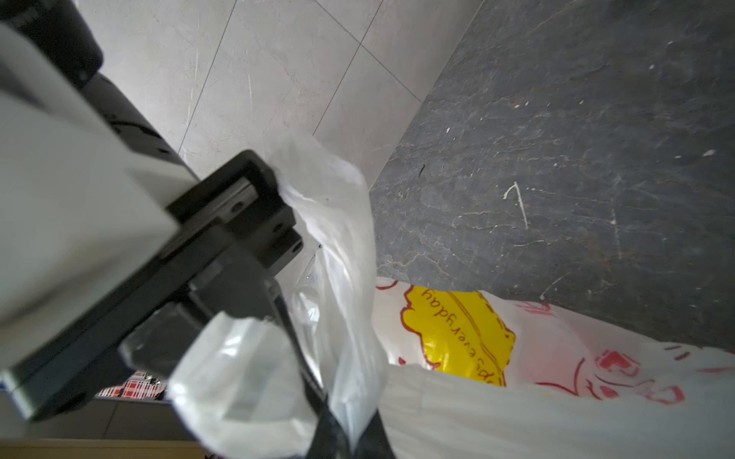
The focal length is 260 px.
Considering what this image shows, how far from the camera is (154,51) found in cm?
49.9

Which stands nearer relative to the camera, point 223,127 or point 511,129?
point 511,129

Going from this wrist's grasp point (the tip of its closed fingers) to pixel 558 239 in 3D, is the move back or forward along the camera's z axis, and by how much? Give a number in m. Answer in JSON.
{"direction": "forward", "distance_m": 0.188}

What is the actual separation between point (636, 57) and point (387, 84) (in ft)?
1.504

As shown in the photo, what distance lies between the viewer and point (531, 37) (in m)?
0.411

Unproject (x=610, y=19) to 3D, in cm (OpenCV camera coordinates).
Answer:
(31.8, -24.4, 31.9)

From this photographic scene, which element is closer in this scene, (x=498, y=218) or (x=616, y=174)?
(x=616, y=174)

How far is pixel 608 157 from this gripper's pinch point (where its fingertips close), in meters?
0.343

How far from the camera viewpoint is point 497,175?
0.376 meters

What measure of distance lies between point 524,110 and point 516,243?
0.193m

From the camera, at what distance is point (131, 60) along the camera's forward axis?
19.50 inches

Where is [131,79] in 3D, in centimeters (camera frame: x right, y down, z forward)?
(-44.0, -27.7, 50.7)

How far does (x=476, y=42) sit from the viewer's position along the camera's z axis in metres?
0.524

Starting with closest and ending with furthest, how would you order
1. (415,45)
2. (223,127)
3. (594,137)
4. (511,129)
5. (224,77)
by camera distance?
1. (594,137)
2. (511,129)
3. (224,77)
4. (223,127)
5. (415,45)

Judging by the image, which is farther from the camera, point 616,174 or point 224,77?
point 224,77

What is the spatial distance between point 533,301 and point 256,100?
24.37 inches

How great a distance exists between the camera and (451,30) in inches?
24.87

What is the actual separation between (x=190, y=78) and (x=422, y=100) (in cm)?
54.2

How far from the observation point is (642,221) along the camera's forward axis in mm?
234

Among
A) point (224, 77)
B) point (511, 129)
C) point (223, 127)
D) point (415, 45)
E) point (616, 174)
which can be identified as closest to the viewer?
point (616, 174)

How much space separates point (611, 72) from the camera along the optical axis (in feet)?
0.977

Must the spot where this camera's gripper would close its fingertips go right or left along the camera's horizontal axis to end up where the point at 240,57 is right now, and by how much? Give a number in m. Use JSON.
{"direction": "left", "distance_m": 0.239}

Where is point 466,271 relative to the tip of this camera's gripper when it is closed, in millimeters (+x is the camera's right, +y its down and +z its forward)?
(158, 3, 268)

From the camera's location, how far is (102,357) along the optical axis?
82 mm

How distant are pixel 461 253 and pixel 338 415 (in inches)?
13.81

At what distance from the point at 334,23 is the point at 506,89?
38.5 centimetres

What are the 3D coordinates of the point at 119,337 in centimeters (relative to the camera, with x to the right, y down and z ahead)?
(-7.5, 3.2, 8.3)
